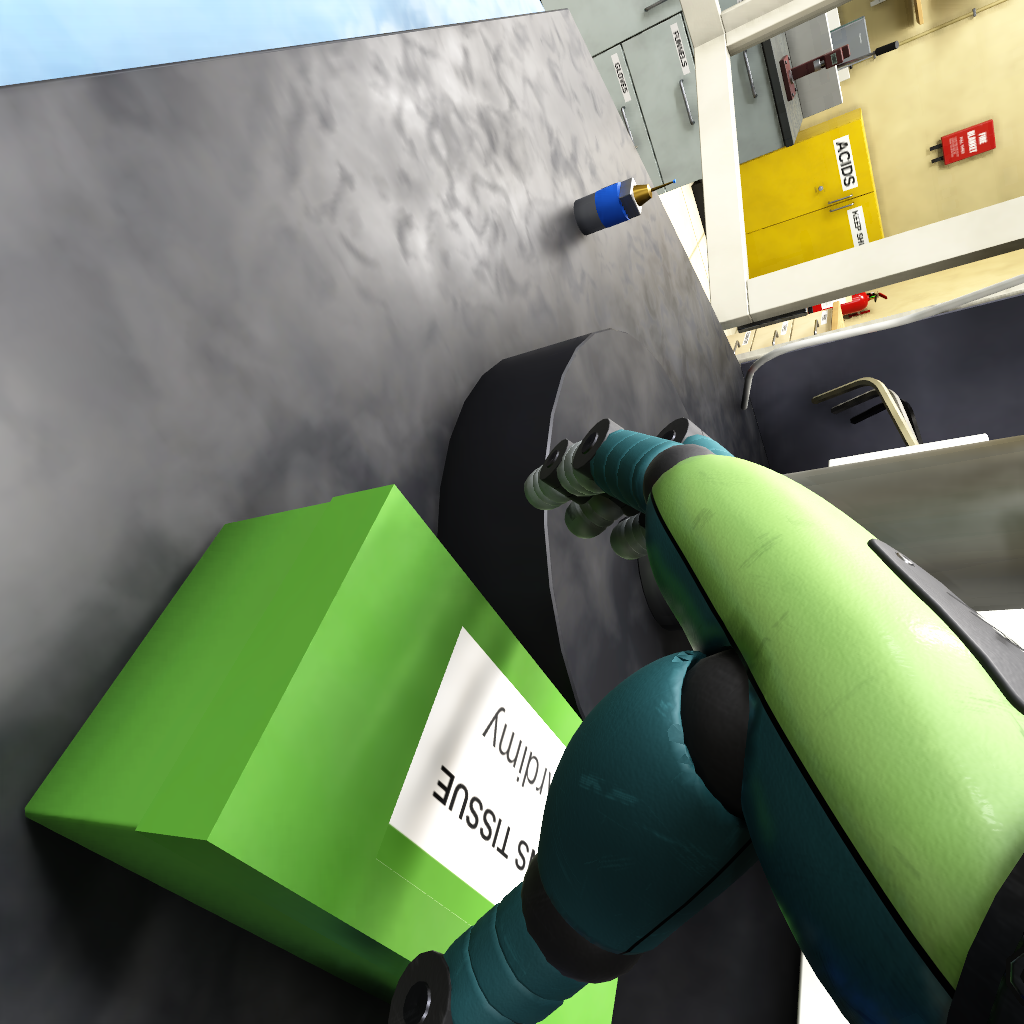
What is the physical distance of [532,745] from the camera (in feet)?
0.815

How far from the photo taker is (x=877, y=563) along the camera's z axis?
0.101 metres

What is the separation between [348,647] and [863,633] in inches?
5.07

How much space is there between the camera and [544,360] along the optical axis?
37.6 centimetres

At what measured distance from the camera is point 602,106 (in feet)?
2.105

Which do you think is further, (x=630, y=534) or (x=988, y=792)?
(x=630, y=534)

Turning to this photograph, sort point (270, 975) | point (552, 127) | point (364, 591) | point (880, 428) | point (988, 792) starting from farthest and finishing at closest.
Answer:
point (880, 428), point (552, 127), point (270, 975), point (364, 591), point (988, 792)

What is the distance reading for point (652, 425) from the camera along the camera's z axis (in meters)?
0.450

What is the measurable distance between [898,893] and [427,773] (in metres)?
0.151

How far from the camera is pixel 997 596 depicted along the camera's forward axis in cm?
32.3

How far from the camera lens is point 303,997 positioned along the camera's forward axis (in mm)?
244

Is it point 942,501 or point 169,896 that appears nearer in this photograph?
point 169,896

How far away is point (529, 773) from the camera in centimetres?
24.4

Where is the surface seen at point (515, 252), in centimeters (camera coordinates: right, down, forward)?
(0.2, -16.4, 45.7)

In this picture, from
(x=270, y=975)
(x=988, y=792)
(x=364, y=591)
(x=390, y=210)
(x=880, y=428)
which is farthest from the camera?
(x=880, y=428)

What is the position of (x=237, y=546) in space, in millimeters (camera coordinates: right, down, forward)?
(-86, 11, 227)

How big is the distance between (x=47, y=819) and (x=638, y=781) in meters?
0.157

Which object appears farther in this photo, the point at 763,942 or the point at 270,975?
the point at 763,942

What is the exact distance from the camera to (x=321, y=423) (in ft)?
0.953

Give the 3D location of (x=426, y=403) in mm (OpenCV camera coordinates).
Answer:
(-42, -53, 353)

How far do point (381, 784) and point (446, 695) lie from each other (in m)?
0.035

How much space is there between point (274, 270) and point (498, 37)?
1.018ft

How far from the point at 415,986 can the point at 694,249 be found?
5.302 metres
